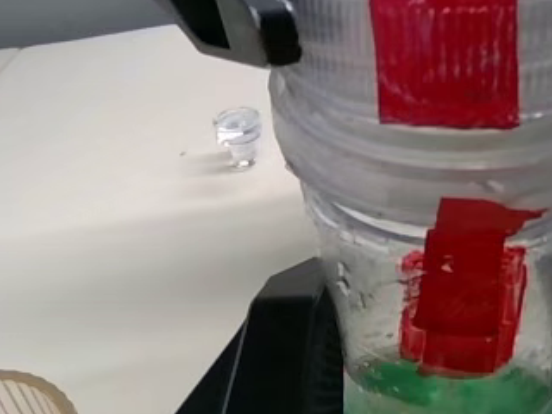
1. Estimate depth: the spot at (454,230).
It's about 6 cm away.
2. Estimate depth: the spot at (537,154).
It's about 6 cm away.
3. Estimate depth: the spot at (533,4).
It's about 5 cm away.
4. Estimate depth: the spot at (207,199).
It's about 40 cm away.
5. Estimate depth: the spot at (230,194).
It's about 40 cm away.
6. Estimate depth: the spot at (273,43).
It's about 6 cm away.
